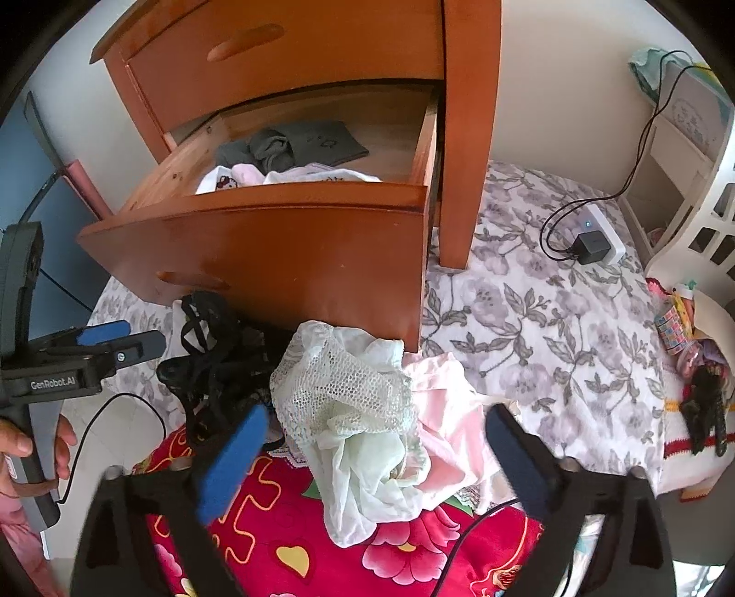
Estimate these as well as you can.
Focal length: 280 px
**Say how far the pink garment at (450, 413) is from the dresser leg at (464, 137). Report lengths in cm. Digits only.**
24.8

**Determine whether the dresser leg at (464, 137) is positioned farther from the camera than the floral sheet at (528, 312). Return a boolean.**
false

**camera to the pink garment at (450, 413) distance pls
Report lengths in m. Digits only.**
0.198

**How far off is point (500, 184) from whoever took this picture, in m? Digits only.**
0.473

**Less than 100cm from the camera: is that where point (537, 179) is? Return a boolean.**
true

